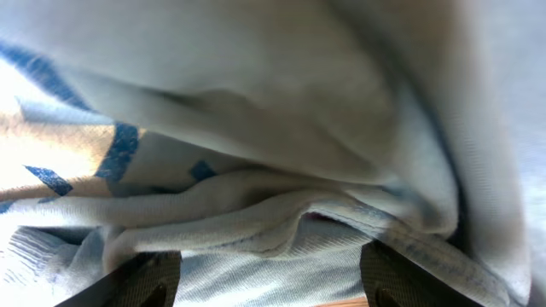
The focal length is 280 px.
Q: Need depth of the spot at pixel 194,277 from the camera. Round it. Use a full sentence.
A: The depth of the spot at pixel 194,277 is 11 cm.
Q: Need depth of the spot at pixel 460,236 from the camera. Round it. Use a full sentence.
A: The depth of the spot at pixel 460,236 is 10 cm.
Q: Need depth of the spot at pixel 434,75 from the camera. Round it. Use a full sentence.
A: The depth of the spot at pixel 434,75 is 7 cm.
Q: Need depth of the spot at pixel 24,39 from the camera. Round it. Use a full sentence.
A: The depth of the spot at pixel 24,39 is 7 cm.
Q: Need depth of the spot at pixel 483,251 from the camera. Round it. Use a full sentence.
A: The depth of the spot at pixel 483,251 is 9 cm.
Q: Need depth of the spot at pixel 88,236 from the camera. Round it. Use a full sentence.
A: The depth of the spot at pixel 88,236 is 10 cm.
